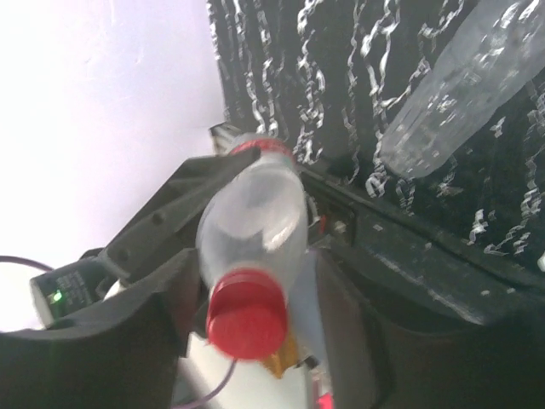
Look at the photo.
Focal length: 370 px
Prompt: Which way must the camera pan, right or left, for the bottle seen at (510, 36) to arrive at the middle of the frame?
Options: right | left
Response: right

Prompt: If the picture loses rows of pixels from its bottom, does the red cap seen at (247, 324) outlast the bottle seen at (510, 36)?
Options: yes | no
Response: no

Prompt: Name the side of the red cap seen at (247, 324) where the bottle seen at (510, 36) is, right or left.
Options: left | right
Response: right

